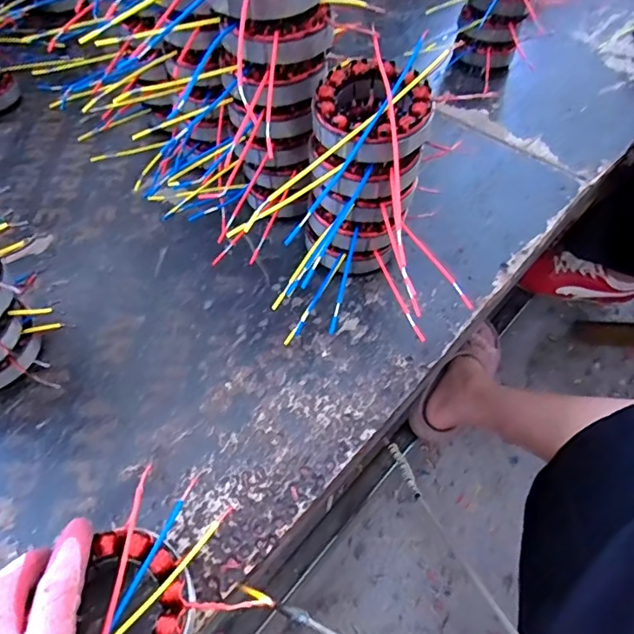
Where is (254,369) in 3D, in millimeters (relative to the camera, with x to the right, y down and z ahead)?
(-51, 43, 410)

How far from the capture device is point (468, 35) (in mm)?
694

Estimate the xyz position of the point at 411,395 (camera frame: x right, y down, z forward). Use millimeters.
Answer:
(75, 62, 400)

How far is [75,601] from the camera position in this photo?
0.249m

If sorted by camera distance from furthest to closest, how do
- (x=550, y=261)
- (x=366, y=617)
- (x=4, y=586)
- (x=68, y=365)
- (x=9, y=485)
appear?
(x=550, y=261) → (x=366, y=617) → (x=68, y=365) → (x=9, y=485) → (x=4, y=586)

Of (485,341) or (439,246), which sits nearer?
(439,246)

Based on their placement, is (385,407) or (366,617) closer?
(385,407)

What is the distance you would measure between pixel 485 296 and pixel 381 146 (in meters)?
0.187

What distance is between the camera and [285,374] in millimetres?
406

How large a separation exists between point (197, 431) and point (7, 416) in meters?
0.141

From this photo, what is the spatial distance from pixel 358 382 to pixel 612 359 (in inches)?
35.69

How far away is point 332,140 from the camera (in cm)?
35.8

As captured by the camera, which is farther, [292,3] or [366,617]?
[366,617]

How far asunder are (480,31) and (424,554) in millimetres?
799

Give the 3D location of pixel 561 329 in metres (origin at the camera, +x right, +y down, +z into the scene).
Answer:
(0.537, 0.028, 1.104)

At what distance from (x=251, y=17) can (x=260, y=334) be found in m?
0.237

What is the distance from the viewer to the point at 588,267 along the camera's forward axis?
36.16 inches

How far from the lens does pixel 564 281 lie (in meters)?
0.956

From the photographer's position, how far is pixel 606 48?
2.524 ft

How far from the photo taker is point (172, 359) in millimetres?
412

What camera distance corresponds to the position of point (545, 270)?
0.941 m

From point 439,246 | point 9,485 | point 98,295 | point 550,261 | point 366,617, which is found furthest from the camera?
point 550,261

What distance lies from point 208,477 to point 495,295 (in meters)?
0.297
